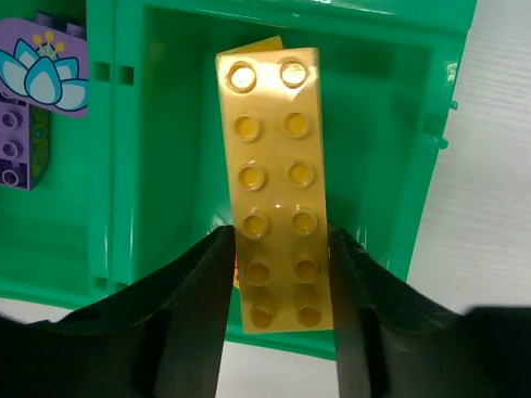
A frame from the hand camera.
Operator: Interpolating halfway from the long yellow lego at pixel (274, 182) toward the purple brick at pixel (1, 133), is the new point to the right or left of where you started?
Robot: left
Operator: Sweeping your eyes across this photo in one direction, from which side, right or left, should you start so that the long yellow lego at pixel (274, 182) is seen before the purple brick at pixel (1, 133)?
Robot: right
